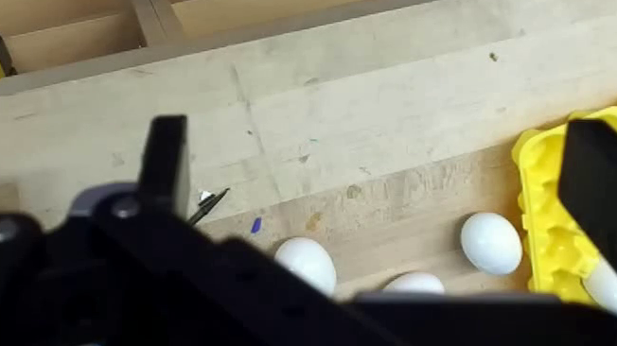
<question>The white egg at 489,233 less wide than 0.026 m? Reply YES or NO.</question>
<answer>NO</answer>
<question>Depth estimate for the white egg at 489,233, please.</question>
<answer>0.562 m</answer>
